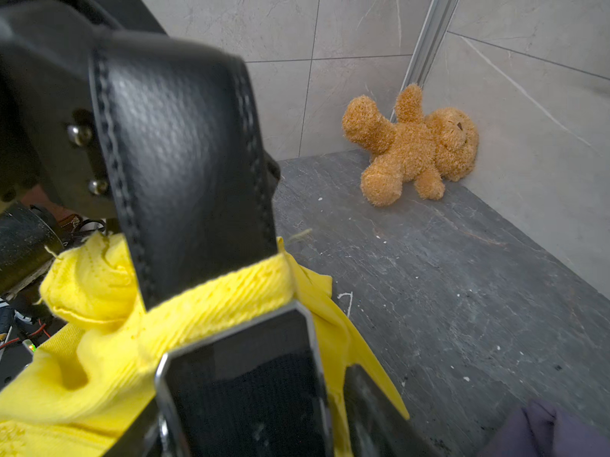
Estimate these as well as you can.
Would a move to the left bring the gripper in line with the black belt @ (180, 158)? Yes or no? Yes
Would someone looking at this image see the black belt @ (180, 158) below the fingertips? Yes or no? No
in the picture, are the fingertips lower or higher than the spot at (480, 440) Higher
